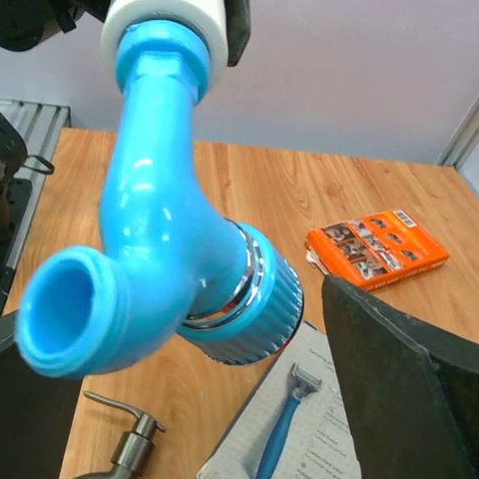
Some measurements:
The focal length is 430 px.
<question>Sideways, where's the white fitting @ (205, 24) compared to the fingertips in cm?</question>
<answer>right 0.3</answer>
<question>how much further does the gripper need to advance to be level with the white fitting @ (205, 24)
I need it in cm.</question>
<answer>3.9</answer>
